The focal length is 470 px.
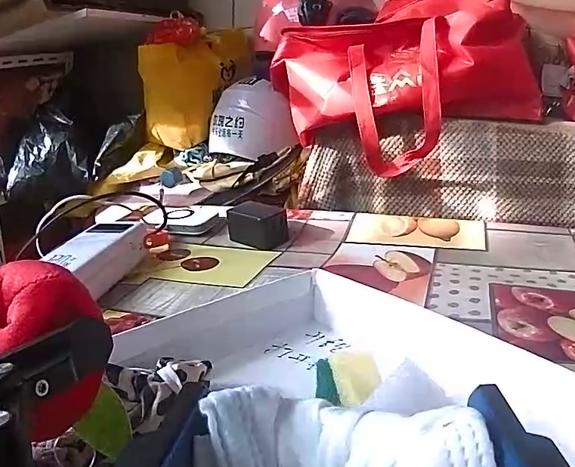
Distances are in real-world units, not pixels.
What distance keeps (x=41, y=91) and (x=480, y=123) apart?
3.295 ft

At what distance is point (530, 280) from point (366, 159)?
339 mm

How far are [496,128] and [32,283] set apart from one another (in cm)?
61.7

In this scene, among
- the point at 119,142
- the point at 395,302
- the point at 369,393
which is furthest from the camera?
the point at 119,142

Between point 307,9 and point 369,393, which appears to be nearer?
point 369,393

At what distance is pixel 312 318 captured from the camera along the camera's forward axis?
0.337 meters

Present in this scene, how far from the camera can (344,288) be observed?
30.9 cm

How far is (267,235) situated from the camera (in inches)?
19.97

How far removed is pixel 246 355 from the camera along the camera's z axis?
0.303 meters

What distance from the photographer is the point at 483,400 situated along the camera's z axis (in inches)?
3.86

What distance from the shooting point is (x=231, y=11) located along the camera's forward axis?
105.4 centimetres

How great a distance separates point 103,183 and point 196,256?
0.541 m

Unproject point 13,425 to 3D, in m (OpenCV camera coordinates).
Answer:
(-0.063, 0.041, 0.085)

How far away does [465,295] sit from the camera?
37.1 cm

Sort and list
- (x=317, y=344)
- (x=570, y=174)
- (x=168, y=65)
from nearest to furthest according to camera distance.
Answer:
1. (x=317, y=344)
2. (x=570, y=174)
3. (x=168, y=65)

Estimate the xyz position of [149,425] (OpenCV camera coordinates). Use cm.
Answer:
(-6.8, 9.0, 20.4)

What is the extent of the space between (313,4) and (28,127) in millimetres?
695

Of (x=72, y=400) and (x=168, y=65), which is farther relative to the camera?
(x=168, y=65)

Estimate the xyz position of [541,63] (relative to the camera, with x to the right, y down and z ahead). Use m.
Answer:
(0.438, -0.311, 0.701)

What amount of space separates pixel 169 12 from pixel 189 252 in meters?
0.715

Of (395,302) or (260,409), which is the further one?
(395,302)

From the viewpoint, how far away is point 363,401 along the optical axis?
17.2cm

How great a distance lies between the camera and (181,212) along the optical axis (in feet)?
1.948
